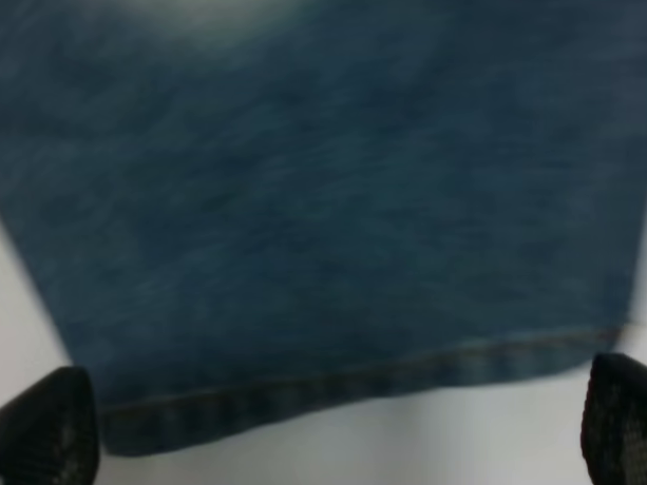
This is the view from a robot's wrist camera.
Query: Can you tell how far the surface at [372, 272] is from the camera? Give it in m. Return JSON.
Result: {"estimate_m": 0.210}
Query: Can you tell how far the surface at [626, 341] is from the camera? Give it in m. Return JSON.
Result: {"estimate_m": 0.237}
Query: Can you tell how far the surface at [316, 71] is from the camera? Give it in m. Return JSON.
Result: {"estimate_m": 0.185}
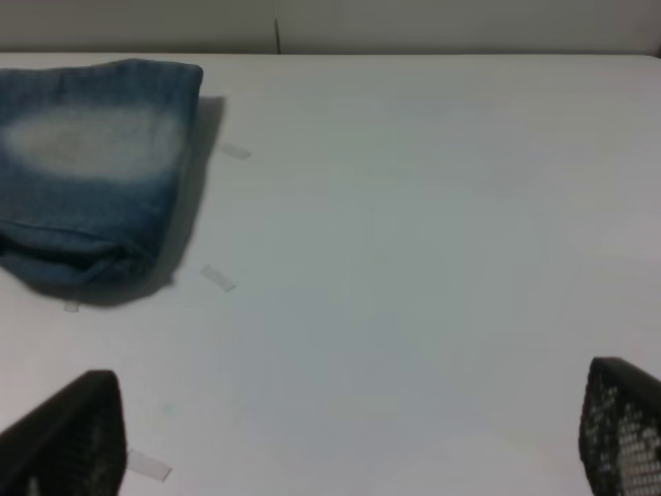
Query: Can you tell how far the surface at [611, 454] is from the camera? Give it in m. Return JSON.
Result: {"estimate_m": 0.114}
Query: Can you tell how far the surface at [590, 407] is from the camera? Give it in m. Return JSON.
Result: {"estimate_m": 0.121}
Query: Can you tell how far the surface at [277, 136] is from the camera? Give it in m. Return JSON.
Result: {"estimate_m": 0.575}
